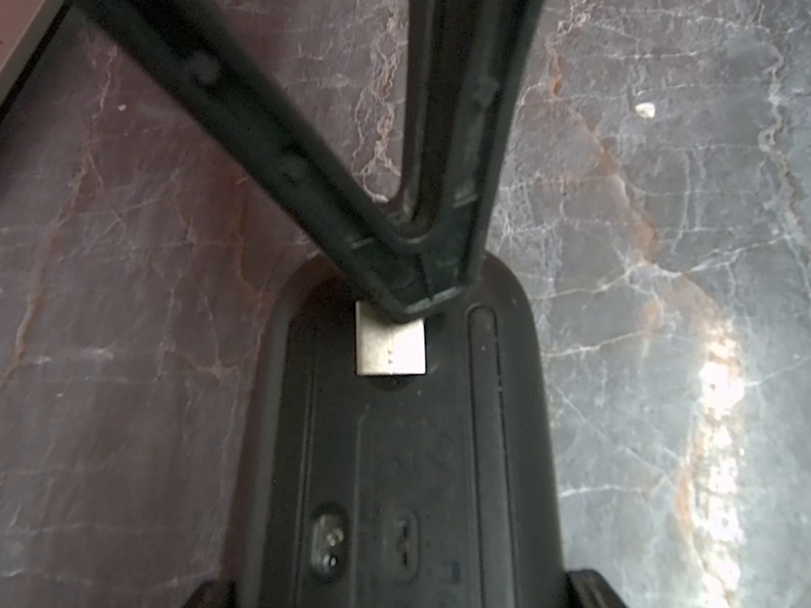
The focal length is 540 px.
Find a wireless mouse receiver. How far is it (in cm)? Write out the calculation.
Pixel: (390, 340)
Edge pixels: (355, 338), (425, 338)
Apparent size = 425 - 355 = 70 px
True size ≈ 1.2 cm
Distance = focal length · true size / apparent size = 540 · 1.2 / 70 = 9.3 cm
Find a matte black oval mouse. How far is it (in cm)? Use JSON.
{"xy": [383, 526], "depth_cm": 8.3}
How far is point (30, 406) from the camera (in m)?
0.126
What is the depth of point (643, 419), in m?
0.110
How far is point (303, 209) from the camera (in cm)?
7.0
